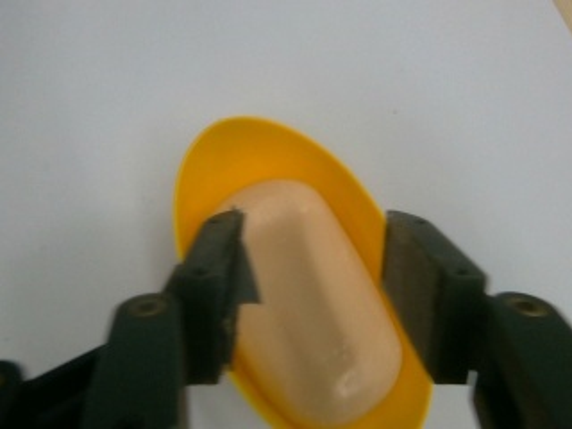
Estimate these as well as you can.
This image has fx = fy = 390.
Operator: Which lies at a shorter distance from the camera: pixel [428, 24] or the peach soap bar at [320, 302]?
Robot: peach soap bar at [320, 302]
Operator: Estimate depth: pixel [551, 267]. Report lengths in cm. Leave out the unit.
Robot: 23
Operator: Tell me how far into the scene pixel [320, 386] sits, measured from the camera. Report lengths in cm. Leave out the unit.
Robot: 15
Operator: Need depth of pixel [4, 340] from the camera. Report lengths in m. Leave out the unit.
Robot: 0.16
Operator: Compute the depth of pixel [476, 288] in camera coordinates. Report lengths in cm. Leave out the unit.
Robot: 7
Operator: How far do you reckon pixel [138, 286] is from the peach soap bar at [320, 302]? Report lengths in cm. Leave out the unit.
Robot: 8
